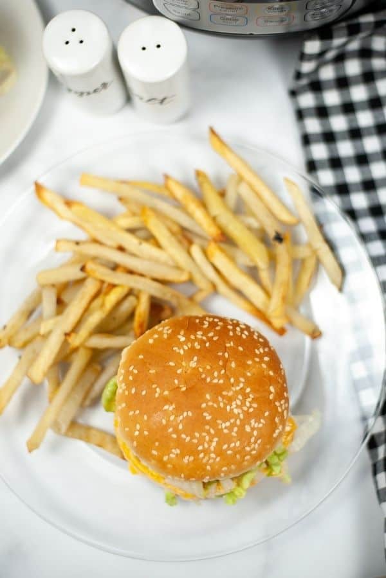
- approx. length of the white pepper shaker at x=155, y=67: 7 cm
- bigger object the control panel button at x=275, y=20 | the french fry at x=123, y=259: the french fry
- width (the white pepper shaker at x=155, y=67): 4 cm
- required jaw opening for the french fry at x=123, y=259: 1 cm
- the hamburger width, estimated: 12 cm
